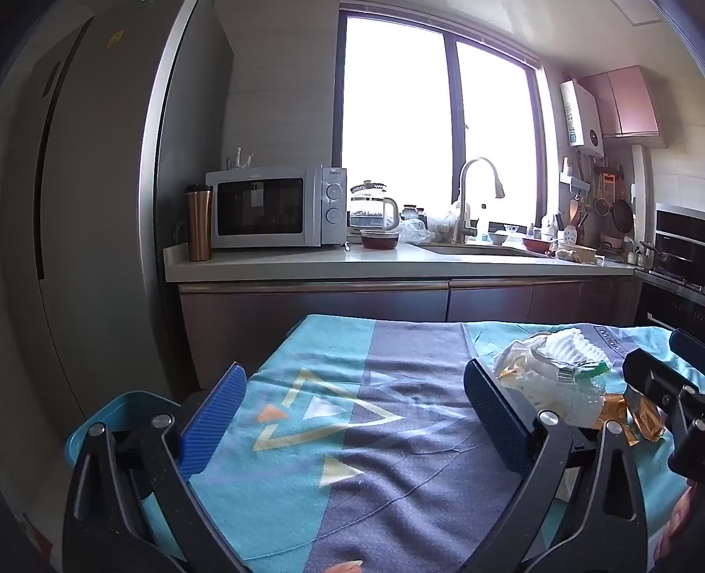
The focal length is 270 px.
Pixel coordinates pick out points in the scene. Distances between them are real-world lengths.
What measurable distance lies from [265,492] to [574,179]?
2.062m

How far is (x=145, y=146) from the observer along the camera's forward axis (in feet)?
1.374

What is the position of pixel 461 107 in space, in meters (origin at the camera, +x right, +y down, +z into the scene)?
(0.630, -1.047, 1.256)

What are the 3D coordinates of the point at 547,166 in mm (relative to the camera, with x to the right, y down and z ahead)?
(1361, -837, 1420)

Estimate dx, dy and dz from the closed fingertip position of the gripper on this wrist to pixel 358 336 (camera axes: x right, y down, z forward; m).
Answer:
(0.005, 0.050, 0.310)

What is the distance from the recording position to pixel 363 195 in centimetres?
106.4

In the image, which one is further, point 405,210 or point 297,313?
point 405,210

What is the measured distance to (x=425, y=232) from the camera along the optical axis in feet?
3.792

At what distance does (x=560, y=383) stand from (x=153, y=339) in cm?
75.4

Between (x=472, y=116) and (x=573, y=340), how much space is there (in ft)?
5.329

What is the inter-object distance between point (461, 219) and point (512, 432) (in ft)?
4.190

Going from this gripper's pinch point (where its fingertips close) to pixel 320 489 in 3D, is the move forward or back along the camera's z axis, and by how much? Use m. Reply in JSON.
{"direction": "forward", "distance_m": 0.034}

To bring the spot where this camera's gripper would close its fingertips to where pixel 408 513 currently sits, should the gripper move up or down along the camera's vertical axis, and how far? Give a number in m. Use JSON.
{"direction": "down", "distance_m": 0.133}

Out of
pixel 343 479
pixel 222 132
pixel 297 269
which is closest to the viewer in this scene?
pixel 343 479

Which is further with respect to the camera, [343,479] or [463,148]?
[463,148]

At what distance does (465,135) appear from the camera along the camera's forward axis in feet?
4.275

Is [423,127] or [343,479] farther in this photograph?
[423,127]

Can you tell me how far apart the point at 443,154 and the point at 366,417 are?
4.772ft

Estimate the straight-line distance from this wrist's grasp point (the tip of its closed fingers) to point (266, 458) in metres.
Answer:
0.151

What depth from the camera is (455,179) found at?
1.353m

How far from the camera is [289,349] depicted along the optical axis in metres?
0.385

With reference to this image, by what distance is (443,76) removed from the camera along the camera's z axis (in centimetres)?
119.5

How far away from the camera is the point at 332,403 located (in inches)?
10.83

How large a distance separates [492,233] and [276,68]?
4.653 ft

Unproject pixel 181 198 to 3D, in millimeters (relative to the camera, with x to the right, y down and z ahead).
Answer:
(-523, -259, 663)

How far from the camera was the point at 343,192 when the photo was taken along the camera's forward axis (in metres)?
0.812

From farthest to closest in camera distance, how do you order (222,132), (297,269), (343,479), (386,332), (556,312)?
(222,132)
(556,312)
(297,269)
(386,332)
(343,479)
